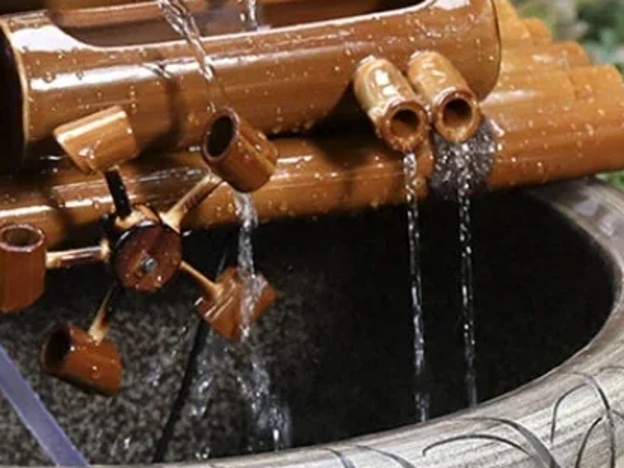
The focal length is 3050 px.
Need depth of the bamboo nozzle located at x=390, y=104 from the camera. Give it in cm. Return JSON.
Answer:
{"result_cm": 134}
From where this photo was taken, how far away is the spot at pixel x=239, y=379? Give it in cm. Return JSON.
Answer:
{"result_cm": 146}
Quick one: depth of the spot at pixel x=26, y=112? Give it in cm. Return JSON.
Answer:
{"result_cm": 132}
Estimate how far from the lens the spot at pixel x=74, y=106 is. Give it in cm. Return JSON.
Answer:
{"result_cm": 132}
